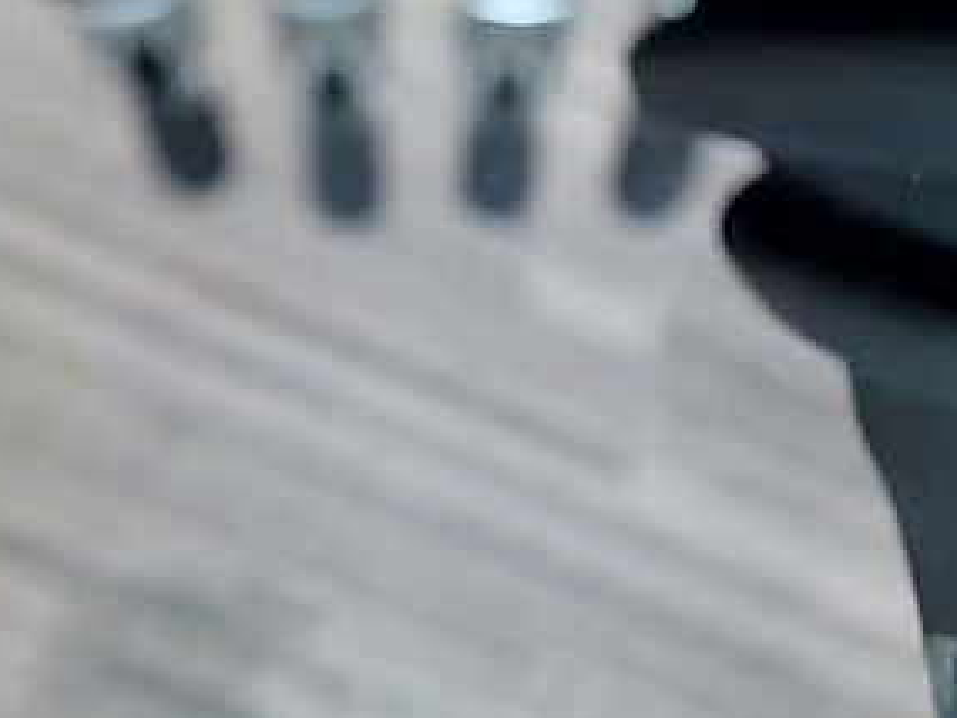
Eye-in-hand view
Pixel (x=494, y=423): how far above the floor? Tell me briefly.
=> Measured up from the floor, pixel (x=494, y=423) is at 0.000 m.
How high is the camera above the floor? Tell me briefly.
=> The camera is 0.294 m above the floor.
